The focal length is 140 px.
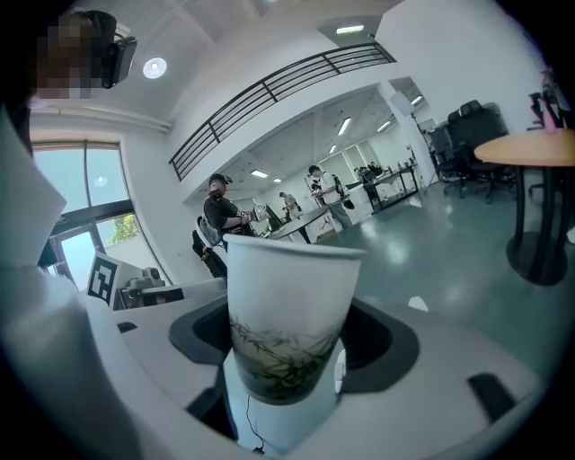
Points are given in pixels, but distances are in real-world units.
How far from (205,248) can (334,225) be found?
2.78m

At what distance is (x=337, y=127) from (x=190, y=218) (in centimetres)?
520.2

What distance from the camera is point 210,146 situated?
103.54 inches

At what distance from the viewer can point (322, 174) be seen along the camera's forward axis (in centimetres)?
262.6

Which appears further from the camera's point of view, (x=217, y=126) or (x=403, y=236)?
(x=217, y=126)

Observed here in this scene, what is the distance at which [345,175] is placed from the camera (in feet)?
21.88

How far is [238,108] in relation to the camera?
2285 millimetres

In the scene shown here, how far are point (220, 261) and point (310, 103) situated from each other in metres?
3.76

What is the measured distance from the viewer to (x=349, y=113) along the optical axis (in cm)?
312.0

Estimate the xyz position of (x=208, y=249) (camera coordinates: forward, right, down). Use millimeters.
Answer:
(2788, -1822, 489)

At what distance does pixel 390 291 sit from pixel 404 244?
0.64m

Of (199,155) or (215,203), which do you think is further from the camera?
(199,155)

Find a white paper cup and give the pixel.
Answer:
(292, 306)

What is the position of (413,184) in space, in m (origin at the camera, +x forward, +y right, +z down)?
(2.108, 2.508, -0.871)

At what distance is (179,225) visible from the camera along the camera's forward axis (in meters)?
2.65

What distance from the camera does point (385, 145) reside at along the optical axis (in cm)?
528.0

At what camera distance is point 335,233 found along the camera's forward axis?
258.5cm

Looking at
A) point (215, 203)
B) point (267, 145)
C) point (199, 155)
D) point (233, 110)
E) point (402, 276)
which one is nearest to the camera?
point (402, 276)
